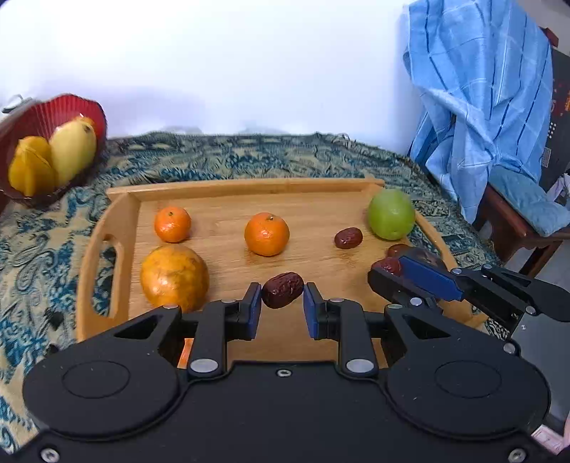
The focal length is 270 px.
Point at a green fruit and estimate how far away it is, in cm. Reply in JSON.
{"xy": [390, 213], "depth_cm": 27.5}
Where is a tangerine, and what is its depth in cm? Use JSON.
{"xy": [266, 233], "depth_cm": 23.6}
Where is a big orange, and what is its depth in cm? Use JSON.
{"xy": [174, 276], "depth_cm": 16.9}
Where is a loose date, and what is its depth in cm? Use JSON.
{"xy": [348, 237], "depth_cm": 27.1}
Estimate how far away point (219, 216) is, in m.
0.284
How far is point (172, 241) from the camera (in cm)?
23.8
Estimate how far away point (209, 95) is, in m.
0.505
